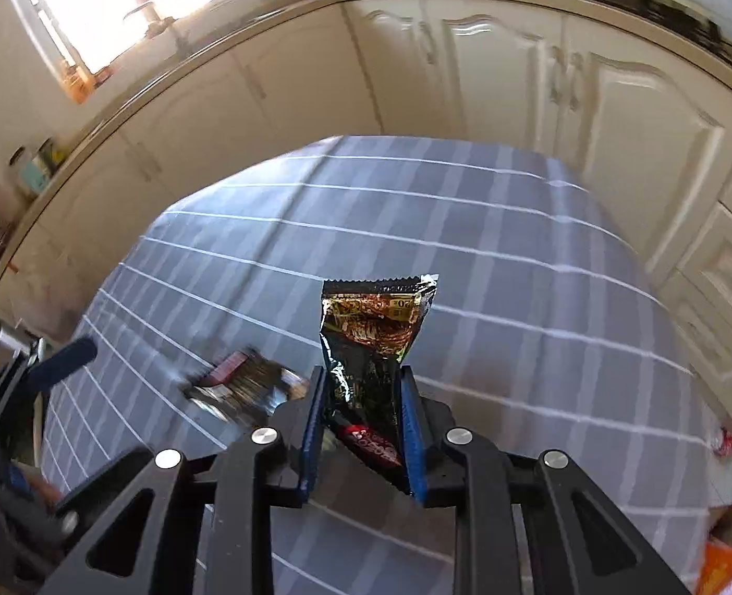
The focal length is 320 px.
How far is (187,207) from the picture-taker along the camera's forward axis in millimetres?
292

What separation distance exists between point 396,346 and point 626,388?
11.6cm

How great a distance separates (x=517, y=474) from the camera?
0.07 meters

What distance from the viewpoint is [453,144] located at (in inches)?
8.94

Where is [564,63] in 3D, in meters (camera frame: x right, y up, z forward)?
(0.412, 0.480, 0.433)

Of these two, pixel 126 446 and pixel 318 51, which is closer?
pixel 126 446

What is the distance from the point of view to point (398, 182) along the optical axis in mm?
218

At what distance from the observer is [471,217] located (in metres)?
0.19

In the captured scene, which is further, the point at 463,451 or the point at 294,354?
the point at 294,354

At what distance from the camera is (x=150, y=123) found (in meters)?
0.72

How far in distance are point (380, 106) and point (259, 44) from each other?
1.856 ft

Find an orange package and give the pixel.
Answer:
[731, 580]

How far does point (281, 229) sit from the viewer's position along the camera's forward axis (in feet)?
0.74

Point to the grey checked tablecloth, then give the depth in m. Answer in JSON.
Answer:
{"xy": [517, 340], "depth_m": 0.142}

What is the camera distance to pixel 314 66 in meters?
0.91

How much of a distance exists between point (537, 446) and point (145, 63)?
170.4cm

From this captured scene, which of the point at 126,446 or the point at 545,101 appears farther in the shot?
the point at 545,101

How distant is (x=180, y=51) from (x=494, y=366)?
155.5 cm

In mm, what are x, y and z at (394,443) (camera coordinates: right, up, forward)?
(10, -49, 100)

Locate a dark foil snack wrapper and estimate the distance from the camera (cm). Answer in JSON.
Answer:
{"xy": [379, 329], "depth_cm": 12.4}
